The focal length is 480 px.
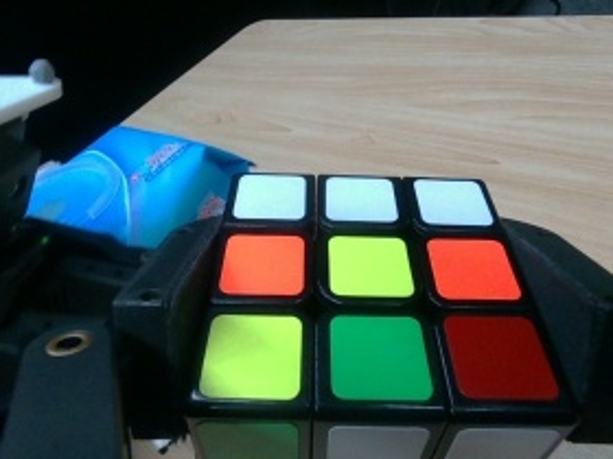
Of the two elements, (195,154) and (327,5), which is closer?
(195,154)

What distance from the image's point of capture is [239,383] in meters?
0.074

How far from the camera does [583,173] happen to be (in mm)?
269

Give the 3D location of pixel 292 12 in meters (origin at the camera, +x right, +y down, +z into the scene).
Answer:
(-0.033, -0.505, 1.102)

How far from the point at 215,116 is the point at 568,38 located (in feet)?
1.026

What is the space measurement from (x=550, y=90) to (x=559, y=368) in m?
0.309

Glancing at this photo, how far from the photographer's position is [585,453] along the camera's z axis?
0.574ft

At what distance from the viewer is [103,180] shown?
303 millimetres

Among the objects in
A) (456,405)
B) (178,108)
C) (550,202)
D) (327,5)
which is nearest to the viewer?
(456,405)

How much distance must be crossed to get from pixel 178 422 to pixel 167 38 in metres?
0.877

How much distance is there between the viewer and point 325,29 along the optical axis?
53.5 centimetres

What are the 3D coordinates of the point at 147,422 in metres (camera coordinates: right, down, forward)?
(-0.025, 0.030, 0.073)

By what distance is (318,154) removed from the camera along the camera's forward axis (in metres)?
0.368

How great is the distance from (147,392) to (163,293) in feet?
0.051

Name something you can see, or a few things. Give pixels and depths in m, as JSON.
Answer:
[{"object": "puzzle cube", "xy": [362, 298], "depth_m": 0.084}]

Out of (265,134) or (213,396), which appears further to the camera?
(265,134)

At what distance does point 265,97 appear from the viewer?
18.29 inches

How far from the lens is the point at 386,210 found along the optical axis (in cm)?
10.2
